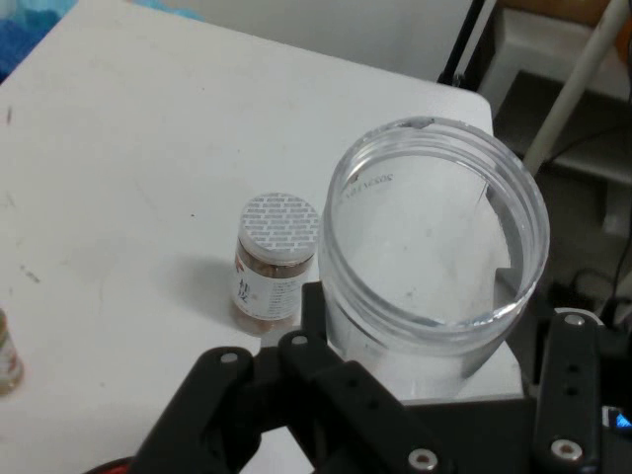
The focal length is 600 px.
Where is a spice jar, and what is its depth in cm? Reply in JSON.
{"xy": [279, 222], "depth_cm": 45.8}
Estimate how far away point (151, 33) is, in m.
0.80
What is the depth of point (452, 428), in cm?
11.2
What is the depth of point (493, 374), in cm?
54.4
